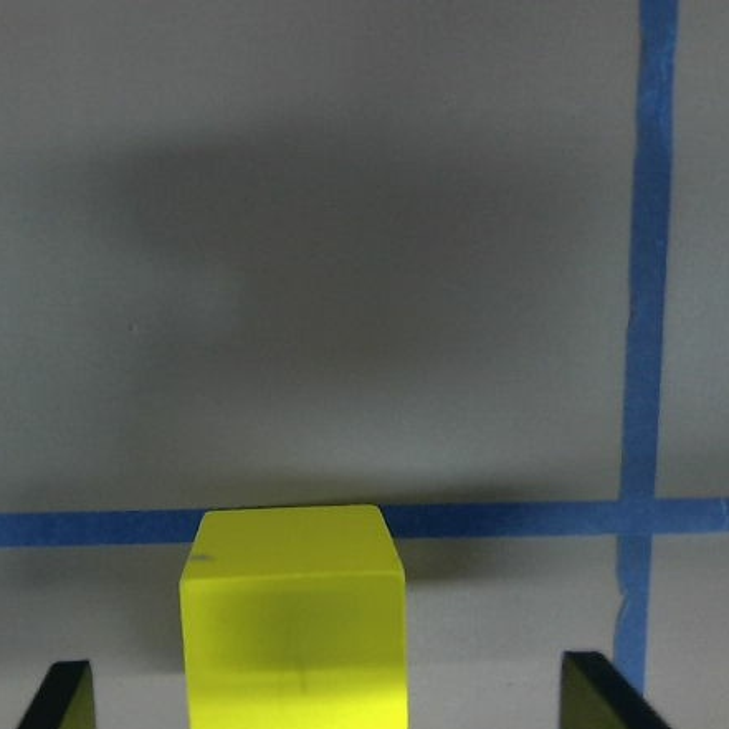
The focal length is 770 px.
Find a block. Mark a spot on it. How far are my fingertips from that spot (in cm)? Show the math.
Where the fingertips would meet: pixel (322, 674), depth ≈ 16.0 cm
Block: pixel (293, 594), depth ≈ 16.7 cm
Ahead = object depth - fingertip depth = 16.7 - 16.0 = 0.7 cm
Right of the fingertips ≈ -0.6 cm
Down from the fingertips ≈ -1.5 cm
Total distance = √(ahead² + right² + down²) = √(0.7² + (-0.6)² + (-1.5)²) = 1.8 cm
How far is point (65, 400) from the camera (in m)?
0.212
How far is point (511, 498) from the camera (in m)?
0.213
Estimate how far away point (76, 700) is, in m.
0.134
